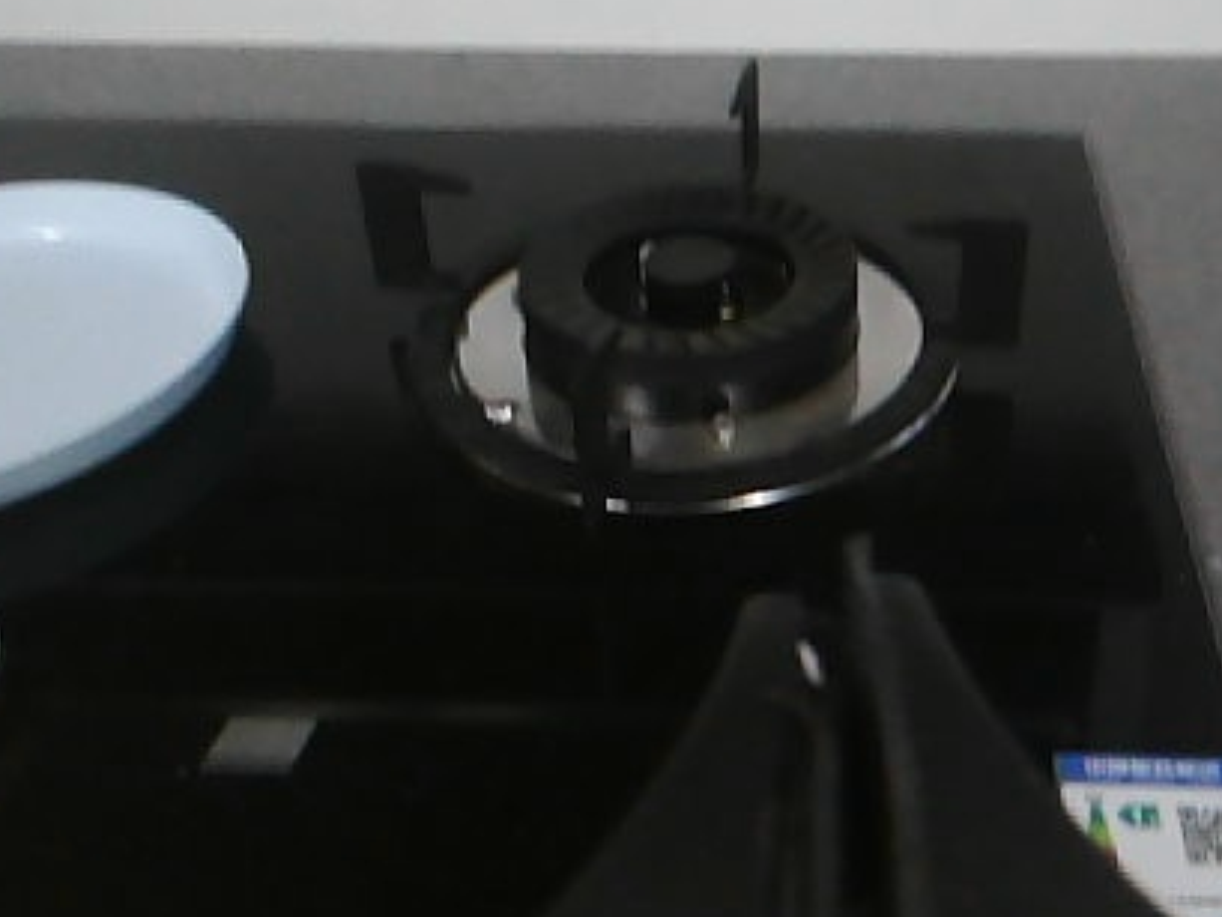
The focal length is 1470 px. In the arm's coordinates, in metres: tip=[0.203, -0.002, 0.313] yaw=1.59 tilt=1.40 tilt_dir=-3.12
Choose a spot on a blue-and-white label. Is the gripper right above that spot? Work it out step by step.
Blue-and-white label: at (1178, 828)
Going straight down, the gripper lands: below the image
Gap right in the image ≈ 0.071 m
Gap up in the image ≈ 0.141 m
Image right, in the arm's axes = (cos(yaw), sin(yaw)) = (cos(1.59), sin(1.59)) = (-0.019, 1.000)
Image up, in the arm's axes = (-sin(yaw), cos(yaw)) = (-1.000, -0.019)
Move = gap right × image right + gap up × image up = 0.071 × (-0.019, 1.000) + 0.141 × (-1.000, -0.019) = (-0.142, 0.068) m
Target = tip + move = (0.203, -0.002) + (-0.142, 0.068) = (0.061, 0.066) m
Distance to move = √((-0.142)² + 0.068²) = 0.157 m
Lined up (within 0.02 m)? 0.157 ≥ 0.02, so no
